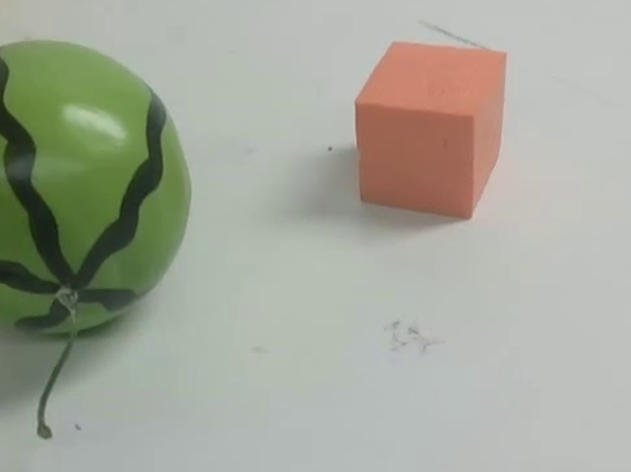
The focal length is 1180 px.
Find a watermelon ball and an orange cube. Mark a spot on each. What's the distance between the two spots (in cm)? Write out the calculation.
Watermelon ball: pixel (46, 183), depth ≈ 27.5 cm
Orange cube: pixel (431, 96), depth ≈ 32.3 cm
Difference across the image ≈ 10.3 cm
Depth difference = 32.3 − 27.5 = 4.8 cm
Total distance = √(difference across the image² + depth difference²) = √(10.3² + 4.8²) = 11.4 cm
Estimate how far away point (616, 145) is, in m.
0.35
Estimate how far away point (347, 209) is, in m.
0.35
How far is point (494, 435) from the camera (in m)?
0.28
